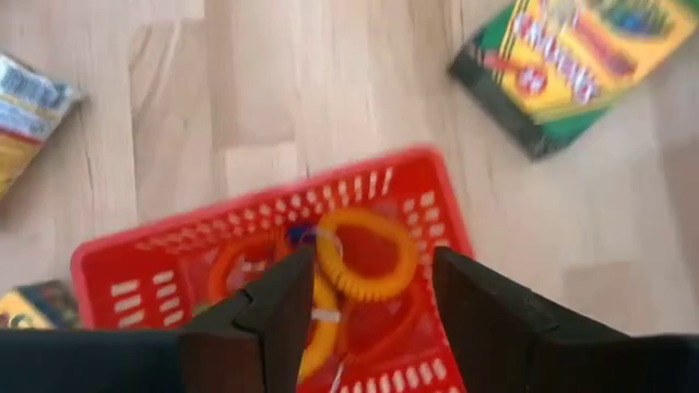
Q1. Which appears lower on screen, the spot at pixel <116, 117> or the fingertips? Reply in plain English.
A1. The fingertips are lower in the photo.

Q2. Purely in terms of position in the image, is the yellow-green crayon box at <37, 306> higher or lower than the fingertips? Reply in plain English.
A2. In the image, the yellow-green crayon box at <37, 306> appears lower than the fingertips.

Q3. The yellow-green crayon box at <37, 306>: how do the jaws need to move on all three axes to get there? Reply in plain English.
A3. It's 16.1cm to the left, 5.3cm down and 4.5cm forward.

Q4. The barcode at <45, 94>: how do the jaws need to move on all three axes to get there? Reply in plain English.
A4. It's 16.5cm to the left, 4.3cm up and 9.1cm forward.

